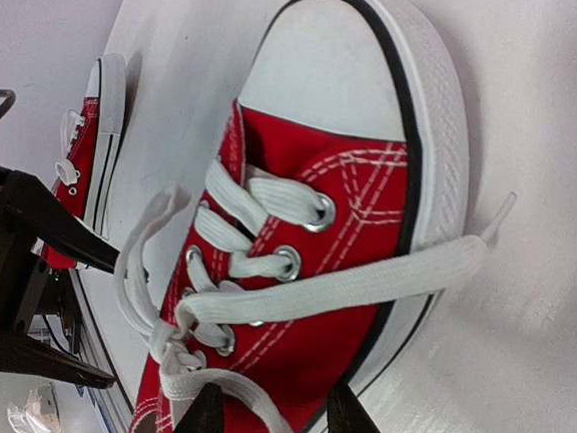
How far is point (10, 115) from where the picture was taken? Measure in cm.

42.4 cm

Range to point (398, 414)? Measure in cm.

10.6 cm

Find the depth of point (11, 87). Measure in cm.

40.6 cm

